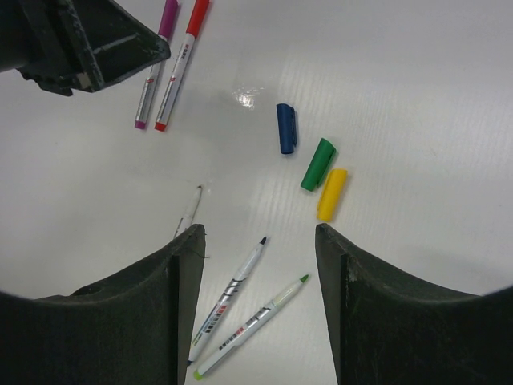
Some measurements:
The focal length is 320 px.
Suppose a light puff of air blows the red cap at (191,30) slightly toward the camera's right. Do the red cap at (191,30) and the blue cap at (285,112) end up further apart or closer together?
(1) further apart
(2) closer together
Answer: 2
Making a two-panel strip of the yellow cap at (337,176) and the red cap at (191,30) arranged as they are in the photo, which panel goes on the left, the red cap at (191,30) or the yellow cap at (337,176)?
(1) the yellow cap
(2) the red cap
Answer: 2
